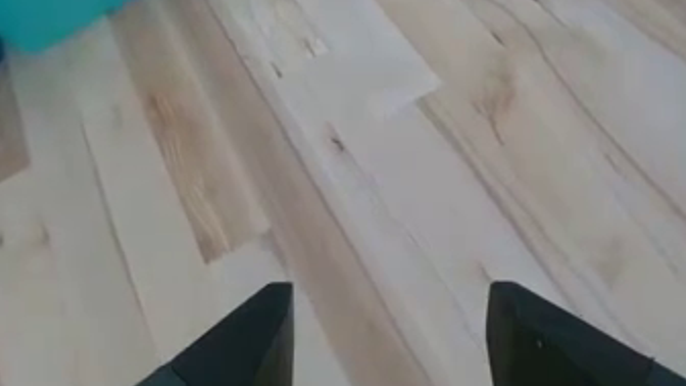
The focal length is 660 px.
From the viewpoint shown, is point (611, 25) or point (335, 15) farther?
point (335, 15)

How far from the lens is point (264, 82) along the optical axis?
445 millimetres

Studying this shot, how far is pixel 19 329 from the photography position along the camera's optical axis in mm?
393

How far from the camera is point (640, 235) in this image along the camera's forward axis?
333 mm

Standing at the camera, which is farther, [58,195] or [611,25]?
[58,195]

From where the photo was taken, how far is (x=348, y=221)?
377 millimetres

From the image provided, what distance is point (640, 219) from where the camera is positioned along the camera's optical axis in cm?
33.7

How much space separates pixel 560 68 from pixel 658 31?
0.195 ft

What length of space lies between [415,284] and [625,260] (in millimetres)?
104

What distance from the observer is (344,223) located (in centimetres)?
37.7

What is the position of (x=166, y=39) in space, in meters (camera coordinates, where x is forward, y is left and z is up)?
(0.489, 0.131, 0.113)

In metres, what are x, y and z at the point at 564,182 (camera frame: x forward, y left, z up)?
(0.358, -0.118, 0.005)

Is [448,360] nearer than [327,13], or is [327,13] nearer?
[448,360]

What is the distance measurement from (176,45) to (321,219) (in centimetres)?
19.4

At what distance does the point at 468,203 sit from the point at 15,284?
28.3 cm

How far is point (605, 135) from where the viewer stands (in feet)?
1.200

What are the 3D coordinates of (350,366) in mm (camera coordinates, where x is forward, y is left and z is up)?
(333, -3, -87)

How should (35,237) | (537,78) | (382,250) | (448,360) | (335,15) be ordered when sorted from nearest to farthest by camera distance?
1. (448,360)
2. (382,250)
3. (537,78)
4. (35,237)
5. (335,15)

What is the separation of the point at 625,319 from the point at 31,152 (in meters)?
0.395

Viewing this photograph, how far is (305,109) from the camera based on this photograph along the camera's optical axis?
0.425 meters

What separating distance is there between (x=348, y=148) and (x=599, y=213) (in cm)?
14.5

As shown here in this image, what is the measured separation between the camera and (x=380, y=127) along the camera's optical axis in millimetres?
404

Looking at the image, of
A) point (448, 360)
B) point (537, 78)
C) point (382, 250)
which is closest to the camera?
point (448, 360)
